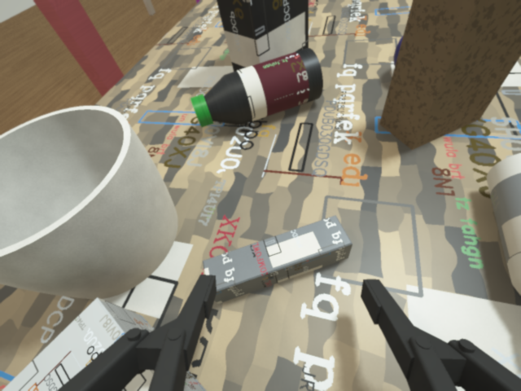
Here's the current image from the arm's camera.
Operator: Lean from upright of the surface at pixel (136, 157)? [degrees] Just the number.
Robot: 1
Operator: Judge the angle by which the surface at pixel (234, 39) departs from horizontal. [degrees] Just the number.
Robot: 90
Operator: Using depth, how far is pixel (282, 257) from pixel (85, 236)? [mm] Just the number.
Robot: 105
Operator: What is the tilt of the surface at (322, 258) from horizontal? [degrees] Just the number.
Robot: 89
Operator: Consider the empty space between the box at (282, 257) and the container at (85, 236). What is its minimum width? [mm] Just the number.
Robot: 37
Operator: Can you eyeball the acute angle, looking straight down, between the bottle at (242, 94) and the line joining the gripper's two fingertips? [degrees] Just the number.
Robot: 20
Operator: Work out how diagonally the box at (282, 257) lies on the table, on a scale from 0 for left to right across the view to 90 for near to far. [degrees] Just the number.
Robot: 16
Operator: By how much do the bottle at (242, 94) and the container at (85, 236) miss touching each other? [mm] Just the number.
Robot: 70
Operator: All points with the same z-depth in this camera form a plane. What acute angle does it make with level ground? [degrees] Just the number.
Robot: 38
